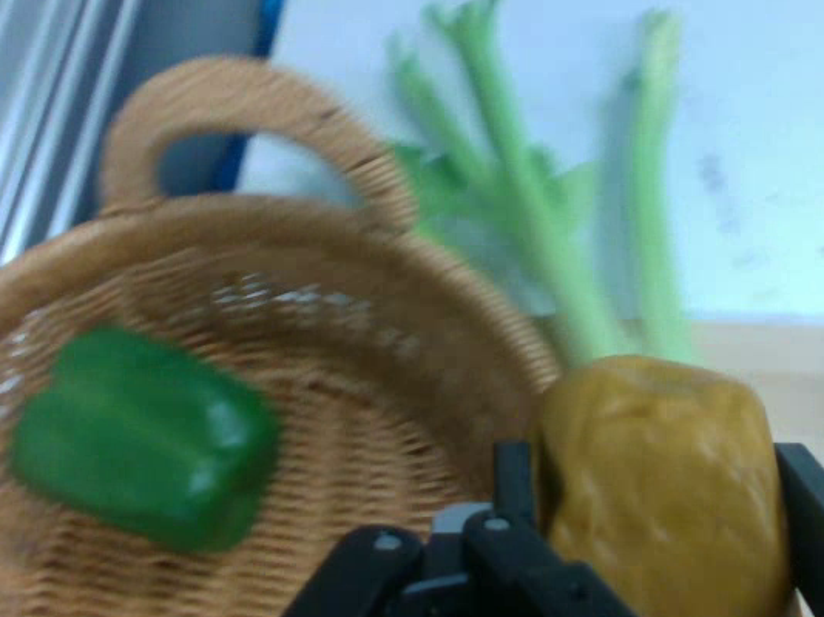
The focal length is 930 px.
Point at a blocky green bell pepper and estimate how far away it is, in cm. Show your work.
Location: (144, 434)
Opposite edges: (42, 392), (266, 489)
Span in pixels = sqrt((266 - 42)^2 + (489 - 392)^2) = 244 px
Physical span ≈ 7.8 cm
Depth = focal length * physical span / span in pixels = 930 * 7.8 / 244 = 29.7 cm
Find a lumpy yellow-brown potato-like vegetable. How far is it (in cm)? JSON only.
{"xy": [665, 488], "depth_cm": 15.7}
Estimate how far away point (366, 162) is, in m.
0.29
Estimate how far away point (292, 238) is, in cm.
32.9
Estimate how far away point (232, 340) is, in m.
0.36
